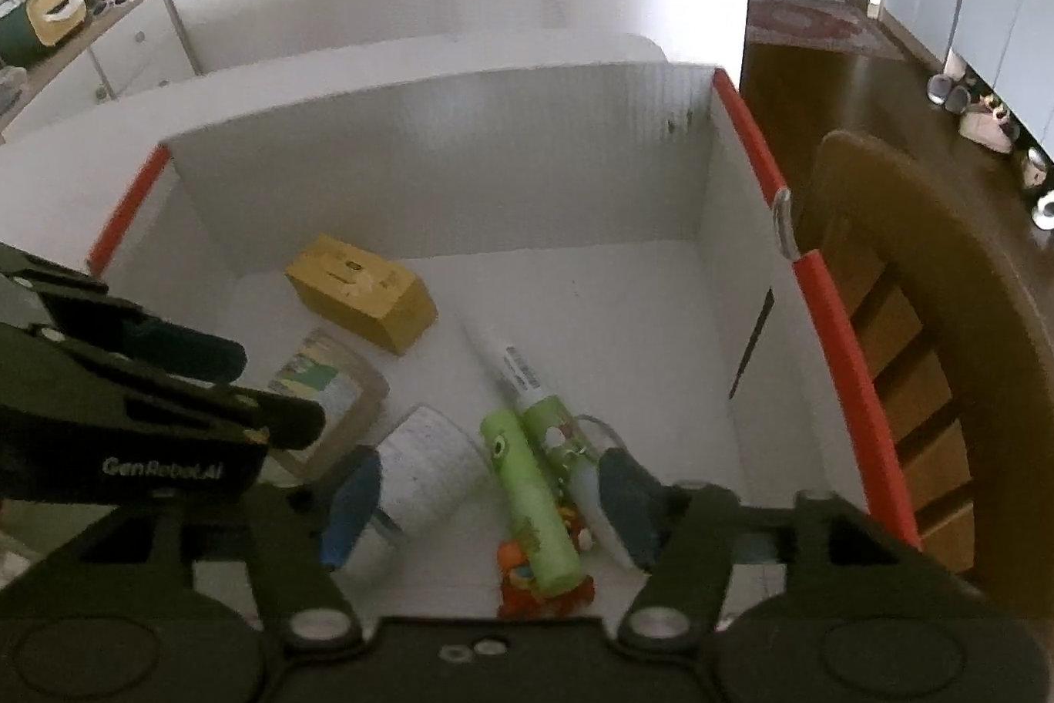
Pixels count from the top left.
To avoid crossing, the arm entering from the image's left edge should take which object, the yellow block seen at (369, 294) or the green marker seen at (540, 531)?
the yellow block

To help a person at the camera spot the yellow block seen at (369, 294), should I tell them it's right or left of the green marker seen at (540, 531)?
left

